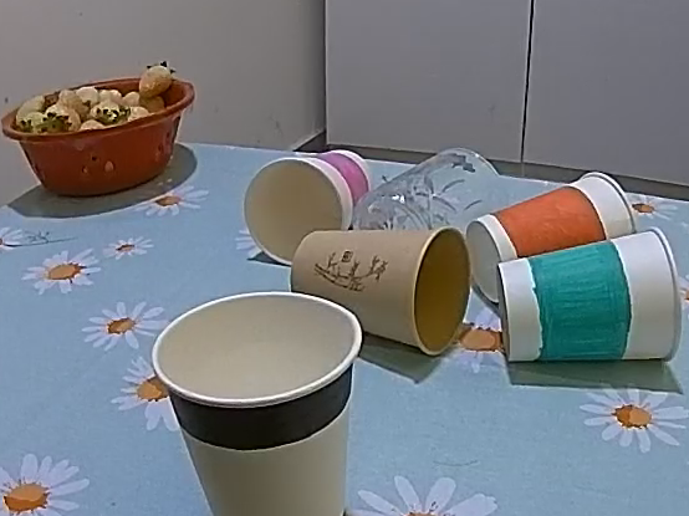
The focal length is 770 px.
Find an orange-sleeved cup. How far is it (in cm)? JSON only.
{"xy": [581, 213], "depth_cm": 46.6}
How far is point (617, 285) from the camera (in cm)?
39.4
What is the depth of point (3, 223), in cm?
58.2
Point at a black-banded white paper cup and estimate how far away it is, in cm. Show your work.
Pixel: (256, 369)
Opposite edges: (178, 421), (345, 436)
Span in the image = sqrt((345 - 178)^2 + (436 - 421)^2) = 168 px
Physical span: about 6.0 cm
Distance = focal length * physical span / span in the image = 770 * 6.0 / 168 = 27.5 cm
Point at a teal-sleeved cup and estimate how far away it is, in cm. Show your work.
Pixel: (595, 302)
Opposite edges: (502, 303), (680, 293)
Span in the image = sqrt((680 - 502)^2 + (303 - 293)^2) = 178 px
Physical span: about 9.4 cm
Distance = focal length * physical span / span in the image = 770 * 9.4 / 178 = 40.7 cm
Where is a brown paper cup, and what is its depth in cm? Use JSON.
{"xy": [401, 286], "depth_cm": 39.7}
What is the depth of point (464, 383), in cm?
41.2
